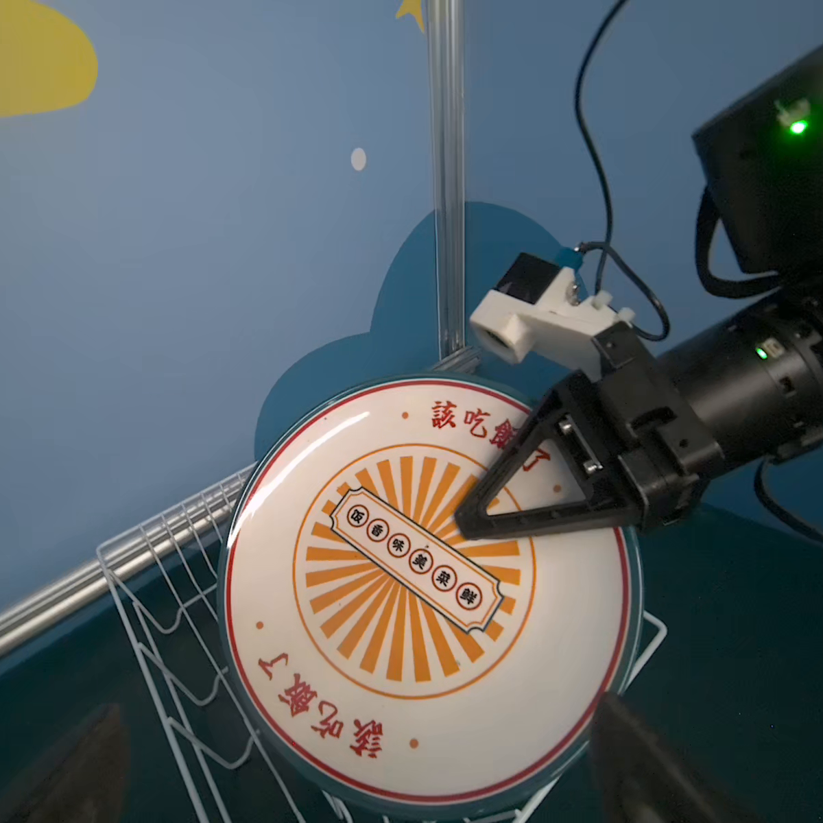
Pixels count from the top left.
[INFO] the round white plate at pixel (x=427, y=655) approach-axis distance ahead of gripper: 87 mm
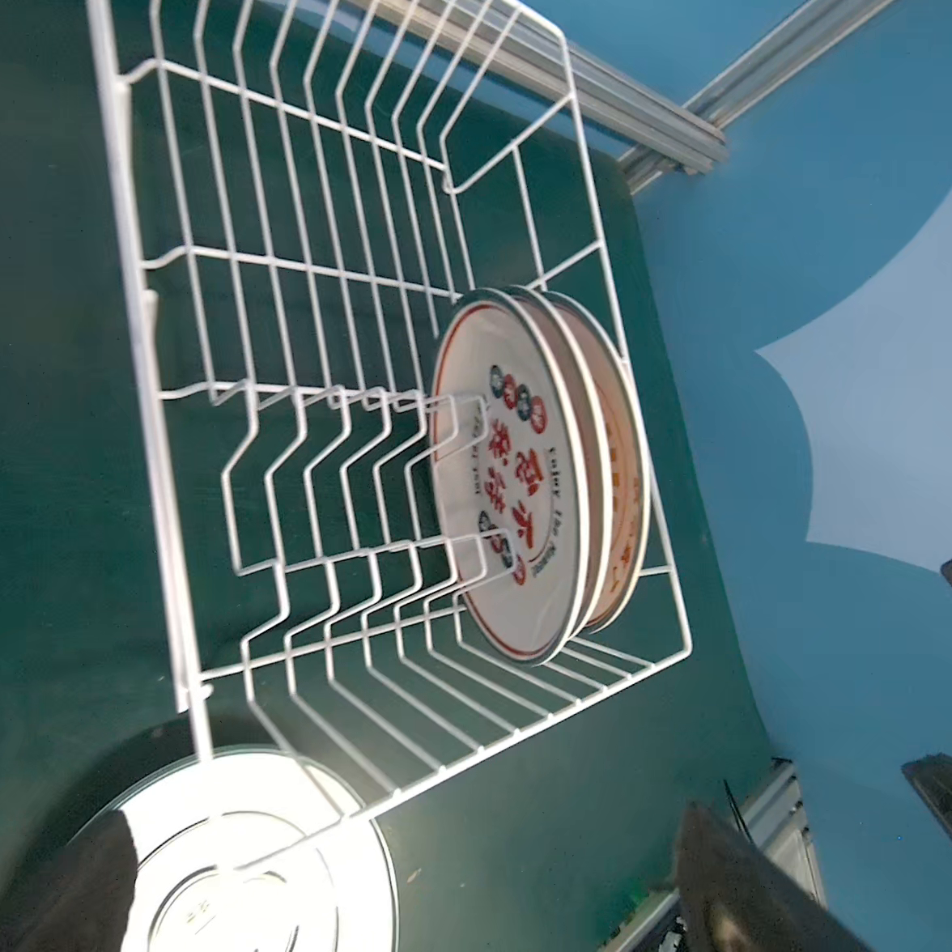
[INFO] the round white plate at pixel (x=508, y=474) approach-axis distance ahead of gripper: 243 mm
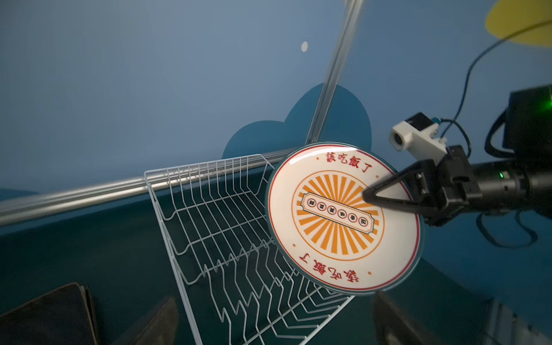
[INFO] the dish rack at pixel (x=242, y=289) approach-axis distance ahead of gripper: 215 mm
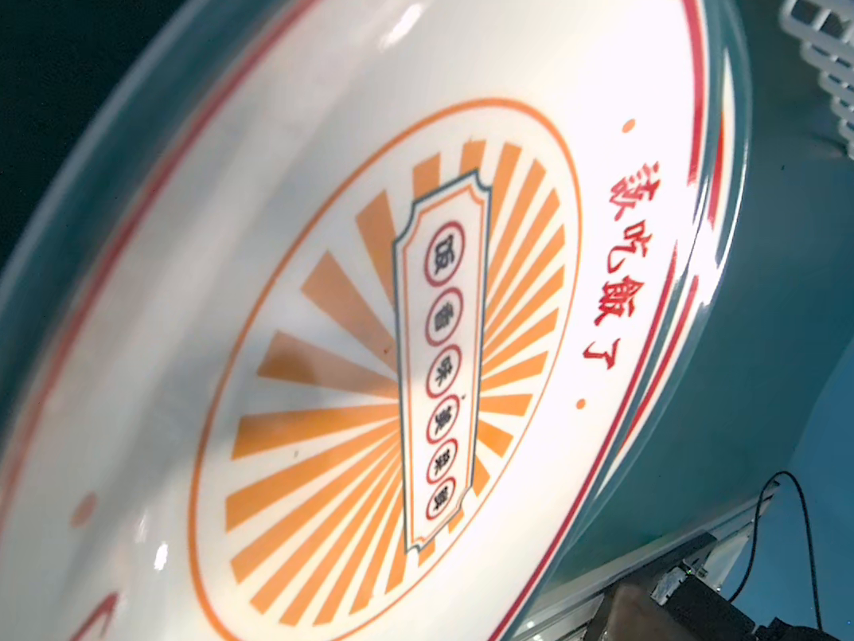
[INFO] the plate at pixel (x=321, y=334) approach-axis distance ahead of gripper: 38 mm
